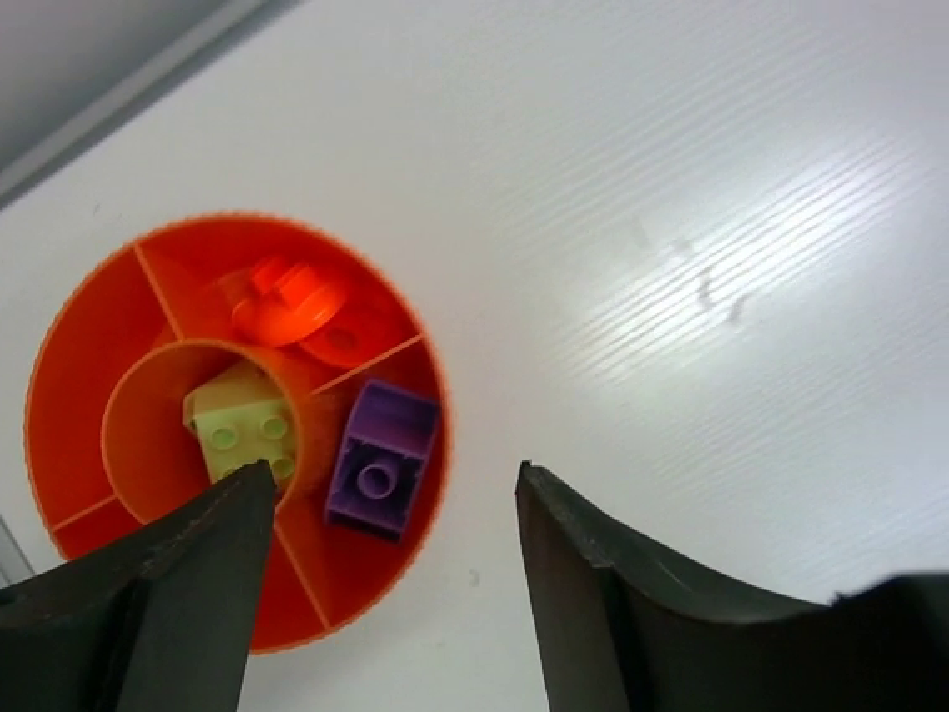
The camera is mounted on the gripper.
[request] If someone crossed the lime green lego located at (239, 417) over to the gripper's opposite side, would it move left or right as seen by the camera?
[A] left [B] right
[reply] B
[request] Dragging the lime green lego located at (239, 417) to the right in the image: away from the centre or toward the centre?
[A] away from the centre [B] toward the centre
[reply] B
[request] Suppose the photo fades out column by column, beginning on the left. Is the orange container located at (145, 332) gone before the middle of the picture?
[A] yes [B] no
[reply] A
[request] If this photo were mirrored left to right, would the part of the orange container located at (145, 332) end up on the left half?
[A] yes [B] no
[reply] B
